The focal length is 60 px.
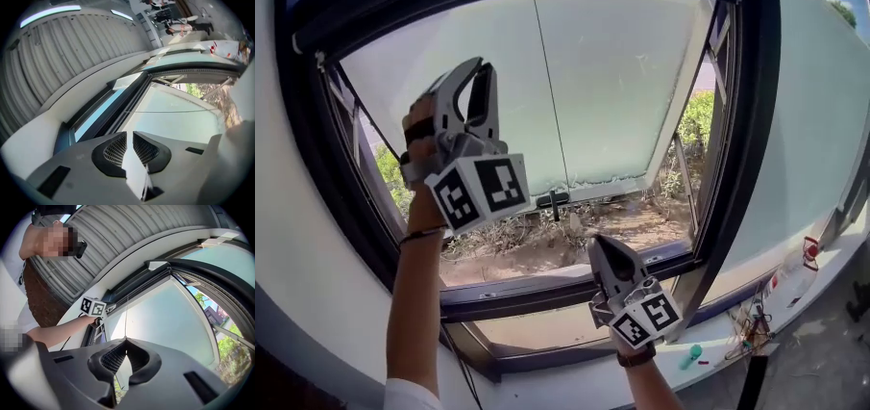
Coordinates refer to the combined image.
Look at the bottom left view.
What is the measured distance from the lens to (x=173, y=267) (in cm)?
32.4

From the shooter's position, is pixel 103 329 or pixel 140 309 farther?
pixel 103 329

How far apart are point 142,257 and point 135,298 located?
89.3 centimetres

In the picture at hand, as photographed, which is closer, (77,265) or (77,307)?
(77,307)

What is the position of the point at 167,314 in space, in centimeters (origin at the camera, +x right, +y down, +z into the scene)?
(28.2, 4.5, 37.6)

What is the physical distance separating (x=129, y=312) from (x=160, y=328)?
0.29 meters

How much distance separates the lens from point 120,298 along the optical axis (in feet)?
1.71

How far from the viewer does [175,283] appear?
392mm

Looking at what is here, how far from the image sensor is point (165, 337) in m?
0.34

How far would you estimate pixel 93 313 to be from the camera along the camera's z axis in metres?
0.22

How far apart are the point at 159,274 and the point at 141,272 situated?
0.73 m

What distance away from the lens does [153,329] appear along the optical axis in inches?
15.73

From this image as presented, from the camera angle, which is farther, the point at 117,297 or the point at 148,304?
the point at 117,297

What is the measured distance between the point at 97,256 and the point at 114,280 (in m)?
0.68

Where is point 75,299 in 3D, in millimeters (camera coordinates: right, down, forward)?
(-1301, -231, 1236)

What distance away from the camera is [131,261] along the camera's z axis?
910 mm

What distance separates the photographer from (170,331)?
33.4cm

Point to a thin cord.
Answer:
[126, 317]
